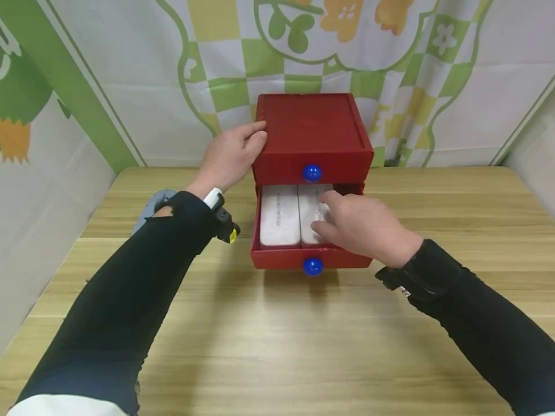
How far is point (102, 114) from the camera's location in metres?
0.615

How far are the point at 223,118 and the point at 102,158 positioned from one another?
0.316 metres

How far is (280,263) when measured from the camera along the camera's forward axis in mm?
426

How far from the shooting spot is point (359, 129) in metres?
0.460

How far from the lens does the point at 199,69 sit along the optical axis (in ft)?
1.656

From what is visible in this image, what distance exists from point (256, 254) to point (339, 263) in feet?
0.636

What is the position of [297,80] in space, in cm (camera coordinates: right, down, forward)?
(4.1, -28.0, 55.7)

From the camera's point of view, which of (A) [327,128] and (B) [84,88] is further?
(B) [84,88]

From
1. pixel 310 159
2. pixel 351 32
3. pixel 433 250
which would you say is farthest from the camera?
pixel 351 32

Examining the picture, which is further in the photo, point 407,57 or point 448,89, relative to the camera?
point 448,89

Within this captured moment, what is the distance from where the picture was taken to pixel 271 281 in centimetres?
51.5

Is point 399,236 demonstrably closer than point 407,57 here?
Yes

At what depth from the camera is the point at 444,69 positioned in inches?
20.21

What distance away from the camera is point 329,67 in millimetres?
521

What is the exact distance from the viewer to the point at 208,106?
0.564 metres

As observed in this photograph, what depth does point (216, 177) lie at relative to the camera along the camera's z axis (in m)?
0.368

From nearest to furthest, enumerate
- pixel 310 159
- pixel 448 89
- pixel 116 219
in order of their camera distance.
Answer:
pixel 310 159, pixel 448 89, pixel 116 219

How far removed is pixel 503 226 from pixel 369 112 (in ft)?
1.285

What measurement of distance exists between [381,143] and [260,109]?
1.059 feet

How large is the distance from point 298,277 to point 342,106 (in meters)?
0.361

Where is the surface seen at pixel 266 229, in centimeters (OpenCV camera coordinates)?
(-1.8, 3.9, 46.6)

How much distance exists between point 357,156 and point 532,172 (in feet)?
1.706

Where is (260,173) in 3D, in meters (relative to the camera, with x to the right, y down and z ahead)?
(-0.027, -0.062, 0.460)
